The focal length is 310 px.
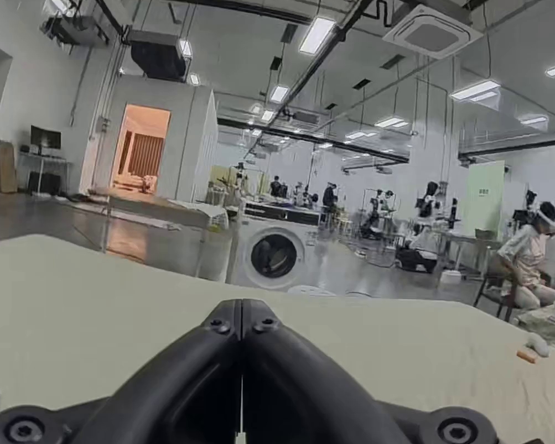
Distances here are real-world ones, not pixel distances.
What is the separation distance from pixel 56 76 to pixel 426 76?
8790 mm

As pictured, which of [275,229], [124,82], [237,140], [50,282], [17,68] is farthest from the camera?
[237,140]

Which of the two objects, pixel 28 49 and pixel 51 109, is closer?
pixel 28 49

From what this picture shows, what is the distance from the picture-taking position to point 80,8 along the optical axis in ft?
13.975

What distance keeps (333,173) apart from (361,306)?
27.401 ft

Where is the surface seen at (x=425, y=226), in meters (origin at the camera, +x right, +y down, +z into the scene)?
(2.573, 0.151, 5.149)

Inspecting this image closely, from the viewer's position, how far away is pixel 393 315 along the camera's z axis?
1.131 m

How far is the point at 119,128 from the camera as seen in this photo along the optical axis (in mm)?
6393

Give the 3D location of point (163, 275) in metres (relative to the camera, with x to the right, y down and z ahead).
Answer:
(-0.410, 0.205, 1.094)

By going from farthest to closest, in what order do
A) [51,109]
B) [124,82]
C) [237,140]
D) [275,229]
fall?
1. [237,140]
2. [124,82]
3. [51,109]
4. [275,229]

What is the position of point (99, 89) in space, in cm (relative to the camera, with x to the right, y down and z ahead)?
(-386.2, -279.6, 561.1)

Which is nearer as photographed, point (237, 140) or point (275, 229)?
point (275, 229)

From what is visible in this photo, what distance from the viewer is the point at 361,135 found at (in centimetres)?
946.2

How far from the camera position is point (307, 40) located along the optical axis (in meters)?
4.394

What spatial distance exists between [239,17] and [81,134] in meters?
5.023

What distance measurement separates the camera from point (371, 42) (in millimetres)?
7223

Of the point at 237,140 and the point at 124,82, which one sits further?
the point at 237,140

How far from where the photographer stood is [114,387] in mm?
447

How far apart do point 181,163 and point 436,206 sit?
5383 mm

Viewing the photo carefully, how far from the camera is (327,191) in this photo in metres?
8.940

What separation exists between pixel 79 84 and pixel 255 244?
6002 mm

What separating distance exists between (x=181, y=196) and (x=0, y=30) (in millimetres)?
5076

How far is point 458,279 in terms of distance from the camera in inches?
173.04
